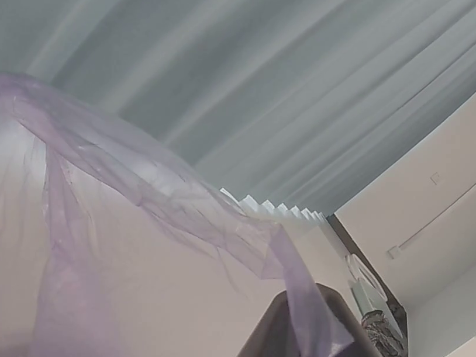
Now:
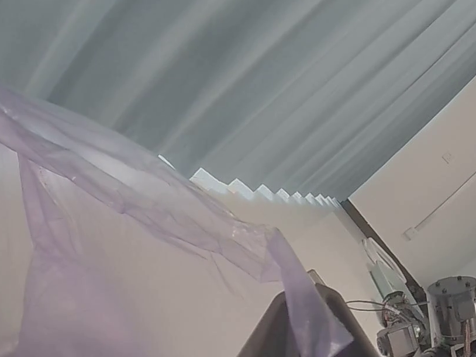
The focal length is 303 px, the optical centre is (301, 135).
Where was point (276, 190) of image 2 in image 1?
[262, 201]
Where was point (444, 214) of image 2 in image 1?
[429, 234]
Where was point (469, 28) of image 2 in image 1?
[465, 53]
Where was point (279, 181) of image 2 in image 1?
[265, 192]
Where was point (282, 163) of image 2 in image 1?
[269, 175]
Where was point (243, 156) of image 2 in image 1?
[232, 166]
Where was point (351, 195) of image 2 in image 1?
[337, 210]
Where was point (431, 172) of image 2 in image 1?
[419, 192]
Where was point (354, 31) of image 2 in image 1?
[349, 50]
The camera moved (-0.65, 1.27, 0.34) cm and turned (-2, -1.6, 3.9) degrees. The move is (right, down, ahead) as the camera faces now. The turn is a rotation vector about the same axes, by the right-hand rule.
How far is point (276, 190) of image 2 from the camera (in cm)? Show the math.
In image 1: (262, 201)
Lens distortion: small
Corrected for the turn = (262, 201) rotated by (2, 1.6, -3.9) degrees = (275, 192)
Parallax in y = 192 - 190 = 2 px, too small to triangulate
Estimated depth ~ 142.1 cm
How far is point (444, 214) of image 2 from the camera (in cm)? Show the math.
In image 1: (429, 234)
Lens distortion: too large to triangulate
Estimated depth ~ 221.2 cm
